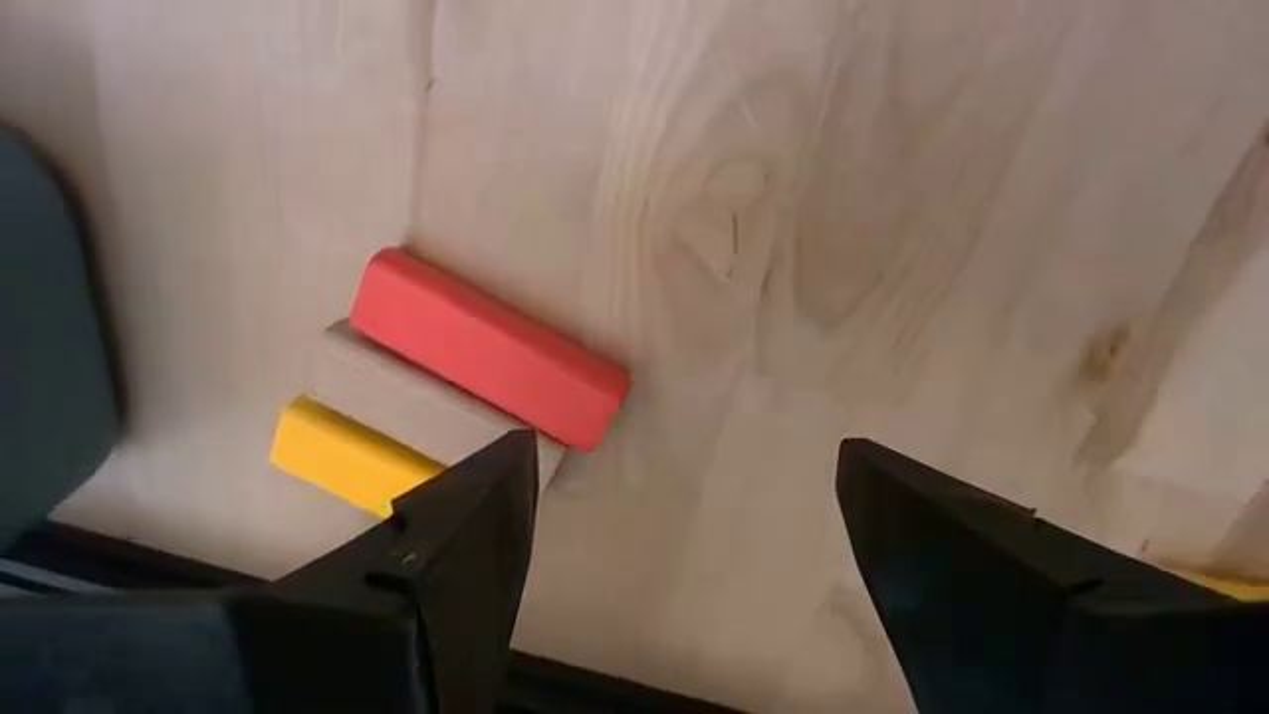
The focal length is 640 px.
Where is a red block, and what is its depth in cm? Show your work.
Position in the image: (464, 336)
Edge pixels: (361, 281), (614, 415)
Apparent span = √((614 - 361)² + (415 - 281)²) = 286 px
Actual span ≈ 7.7 cm
Depth = focal length · actual span / apparent span = 640 · 7.7 / 286 = 17.2 cm
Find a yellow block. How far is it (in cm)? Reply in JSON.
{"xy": [332, 453], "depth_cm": 19.6}
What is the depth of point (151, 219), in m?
0.190
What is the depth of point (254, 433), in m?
0.214
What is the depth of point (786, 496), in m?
0.195
